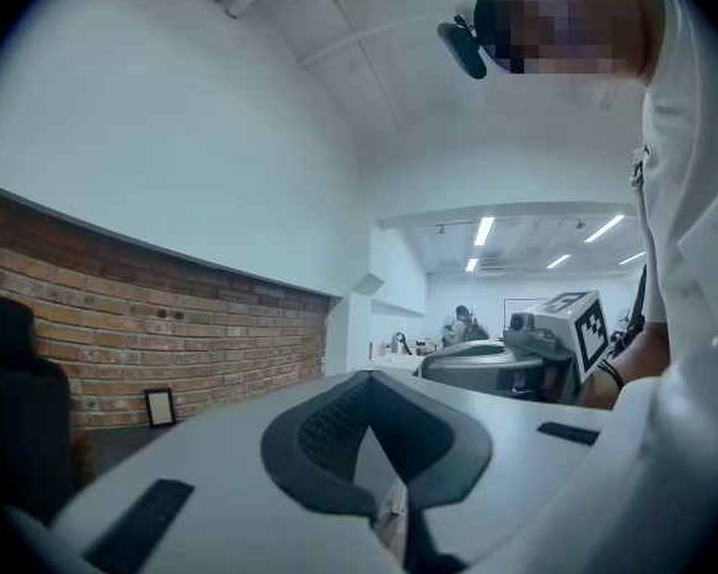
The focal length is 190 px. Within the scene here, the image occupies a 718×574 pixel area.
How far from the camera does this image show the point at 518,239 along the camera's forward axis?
340.3cm

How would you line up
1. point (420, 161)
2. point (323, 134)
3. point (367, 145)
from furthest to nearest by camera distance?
1. point (367, 145)
2. point (420, 161)
3. point (323, 134)

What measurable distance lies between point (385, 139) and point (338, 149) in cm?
67.3

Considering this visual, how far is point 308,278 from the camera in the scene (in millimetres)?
1146

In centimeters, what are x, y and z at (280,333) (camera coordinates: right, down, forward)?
(-48.2, 28.9, 110.7)

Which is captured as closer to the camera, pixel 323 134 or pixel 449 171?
pixel 323 134

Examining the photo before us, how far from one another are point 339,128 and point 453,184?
1174 millimetres

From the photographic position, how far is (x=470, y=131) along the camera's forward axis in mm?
1294

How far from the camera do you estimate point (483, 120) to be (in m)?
1.24

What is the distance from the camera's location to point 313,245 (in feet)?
3.88

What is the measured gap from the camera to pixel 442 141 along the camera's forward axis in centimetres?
141.6

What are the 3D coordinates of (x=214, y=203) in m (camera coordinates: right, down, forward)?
(-0.583, -0.329, 0.609)

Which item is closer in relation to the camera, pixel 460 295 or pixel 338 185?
pixel 338 185

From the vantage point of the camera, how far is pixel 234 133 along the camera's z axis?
0.62 m

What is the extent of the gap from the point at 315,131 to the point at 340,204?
60.7 centimetres

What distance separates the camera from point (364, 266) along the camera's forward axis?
1470mm

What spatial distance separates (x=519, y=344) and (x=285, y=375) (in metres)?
1.26

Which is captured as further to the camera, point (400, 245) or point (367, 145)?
point (400, 245)

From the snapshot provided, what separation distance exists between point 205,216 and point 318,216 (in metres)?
0.74

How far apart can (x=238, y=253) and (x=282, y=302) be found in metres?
0.46

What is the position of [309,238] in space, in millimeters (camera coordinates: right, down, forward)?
(-316, -309, 1151)

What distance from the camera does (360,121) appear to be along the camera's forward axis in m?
1.51

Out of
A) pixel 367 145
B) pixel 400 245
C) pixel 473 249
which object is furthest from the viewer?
pixel 473 249
